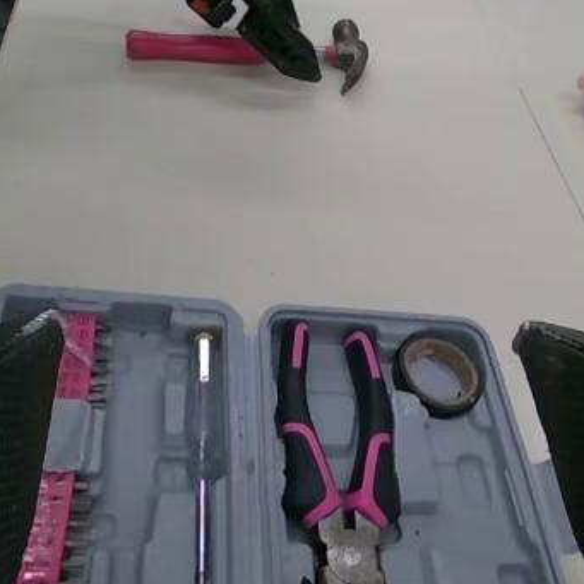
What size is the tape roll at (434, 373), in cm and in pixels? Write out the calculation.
Real size ≈ 4.3 cm
Edge pixels: (401, 346), (473, 404)
Size in the image = √((473 − 401)² + (404 − 346)²) = 92 px
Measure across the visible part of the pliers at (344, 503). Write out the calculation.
Real size ≈ 4.9 cm
Edge pixels: (283, 508), (399, 500)
Size in the image = √((399 − 283)² + (508 − 500)²) = 116 px
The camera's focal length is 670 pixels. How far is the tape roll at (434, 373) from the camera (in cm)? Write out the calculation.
Depth = focal length × real size ÷ size in the image = 670 × 4.3 ÷ 92 = 31.3 cm
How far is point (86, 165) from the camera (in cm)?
39.8
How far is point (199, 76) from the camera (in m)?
0.468
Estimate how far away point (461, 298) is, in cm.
37.7
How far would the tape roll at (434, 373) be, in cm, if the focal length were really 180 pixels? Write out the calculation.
Depth = focal length × real size ÷ size in the image = 180 × 4.3 ÷ 92 = 8.4 cm
